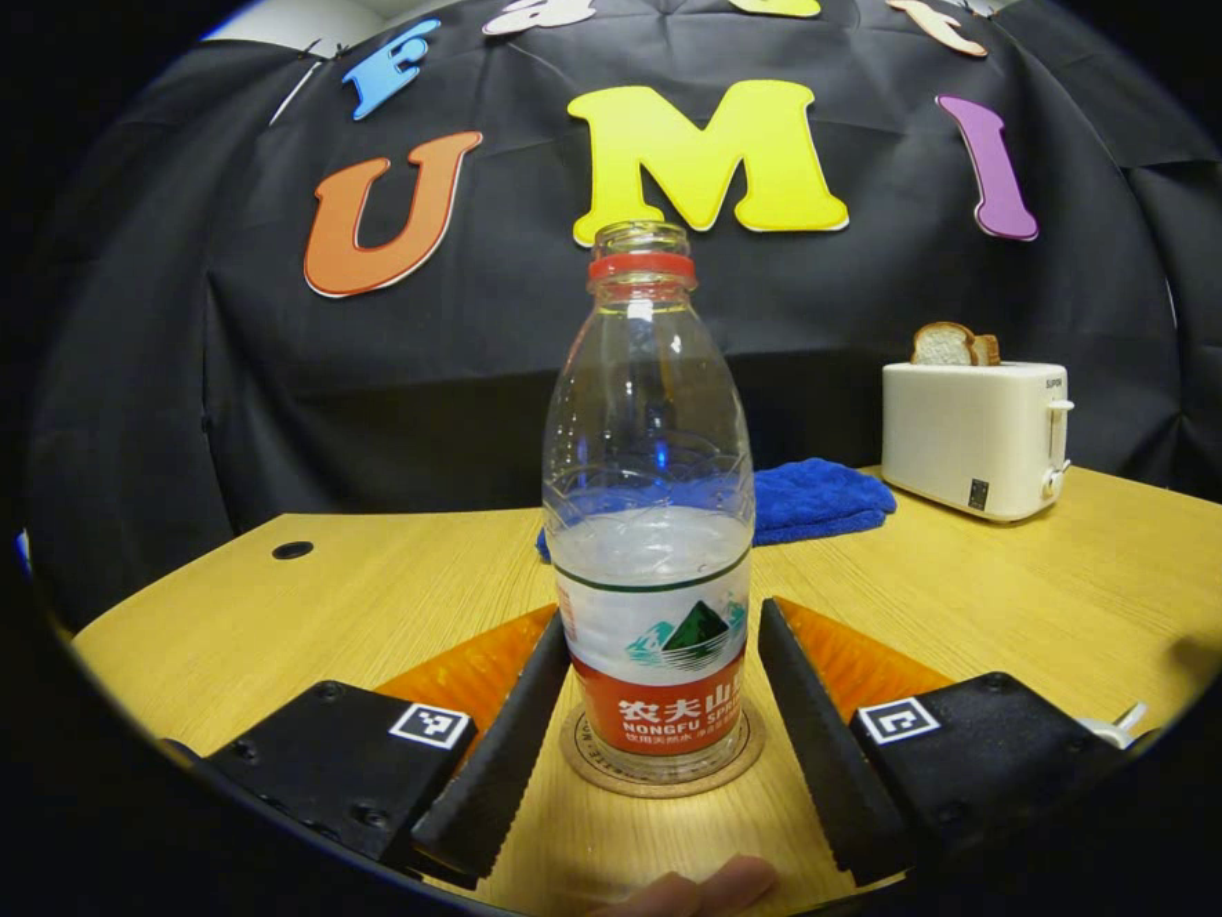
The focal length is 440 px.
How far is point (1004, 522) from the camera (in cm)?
29.9
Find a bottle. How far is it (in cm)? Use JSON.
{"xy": [646, 424], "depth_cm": 9.7}
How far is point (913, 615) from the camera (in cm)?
20.9
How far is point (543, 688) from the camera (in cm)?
9.8
